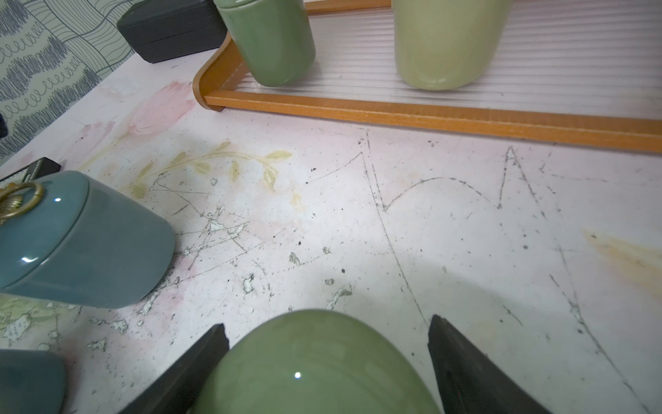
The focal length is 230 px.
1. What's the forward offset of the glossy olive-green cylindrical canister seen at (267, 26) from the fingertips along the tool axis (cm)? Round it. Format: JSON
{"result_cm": 17}
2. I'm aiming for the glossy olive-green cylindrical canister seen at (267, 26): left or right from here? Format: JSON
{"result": "left"}
